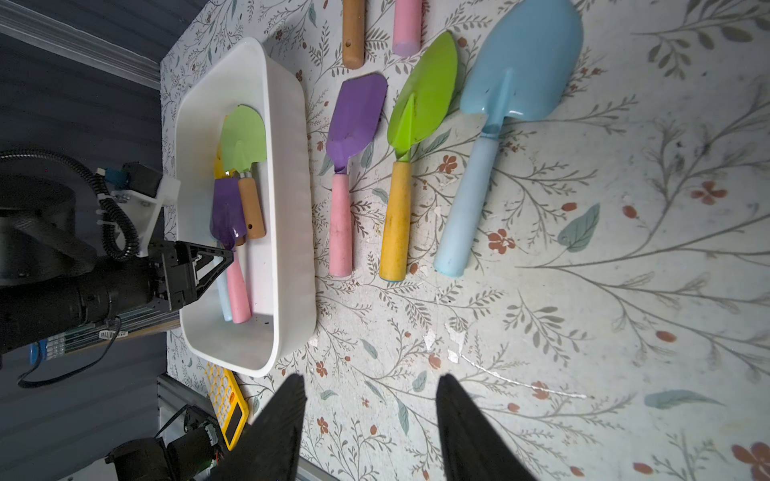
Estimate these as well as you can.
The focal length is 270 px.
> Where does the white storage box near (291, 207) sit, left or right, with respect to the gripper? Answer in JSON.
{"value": "left"}
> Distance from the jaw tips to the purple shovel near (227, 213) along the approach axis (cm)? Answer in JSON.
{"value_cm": 29.5}
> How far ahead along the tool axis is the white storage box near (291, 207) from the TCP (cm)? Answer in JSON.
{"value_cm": 21.2}
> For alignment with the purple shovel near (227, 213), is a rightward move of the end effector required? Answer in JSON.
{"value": false}
